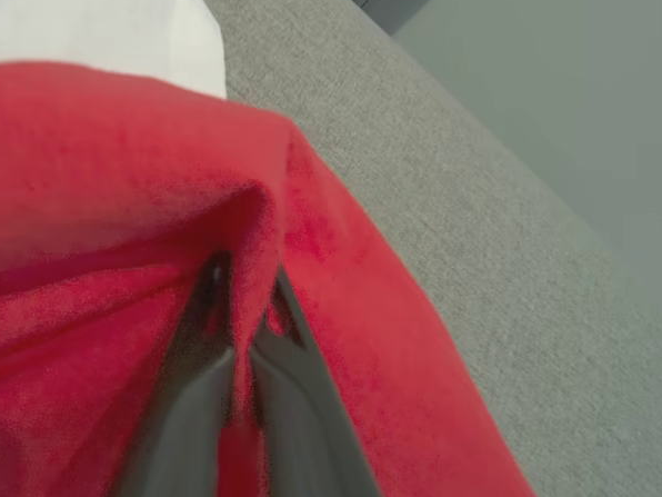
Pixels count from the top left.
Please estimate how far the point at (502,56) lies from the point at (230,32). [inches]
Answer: about 17.8 inches
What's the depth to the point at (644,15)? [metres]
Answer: about 0.515 metres
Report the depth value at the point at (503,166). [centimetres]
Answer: about 29.5 centimetres
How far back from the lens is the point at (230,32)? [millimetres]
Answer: about 202 millimetres
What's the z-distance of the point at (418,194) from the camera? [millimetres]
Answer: about 240 millimetres
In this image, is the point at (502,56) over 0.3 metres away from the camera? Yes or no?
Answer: yes
